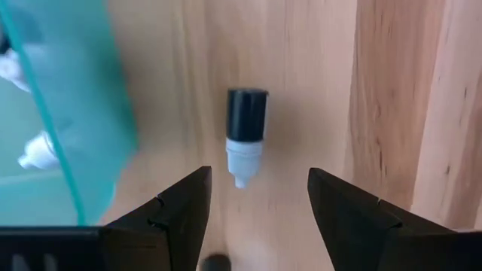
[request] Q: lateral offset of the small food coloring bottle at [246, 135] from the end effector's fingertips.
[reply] Left 0.3 inches
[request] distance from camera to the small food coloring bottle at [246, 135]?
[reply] About 4.5 inches
